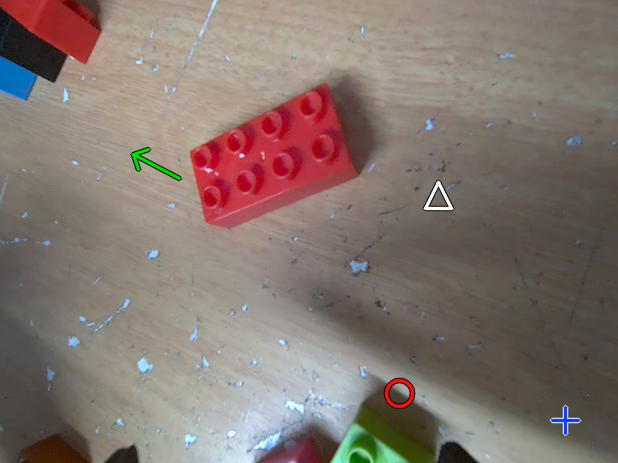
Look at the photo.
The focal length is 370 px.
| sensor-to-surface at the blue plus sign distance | 5.0 in. |
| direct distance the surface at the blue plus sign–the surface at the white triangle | 3.3 in. |
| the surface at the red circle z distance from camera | 5.6 in. |
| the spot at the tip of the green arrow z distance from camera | 7.4 in. |
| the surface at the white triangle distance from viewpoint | 5.8 in. |
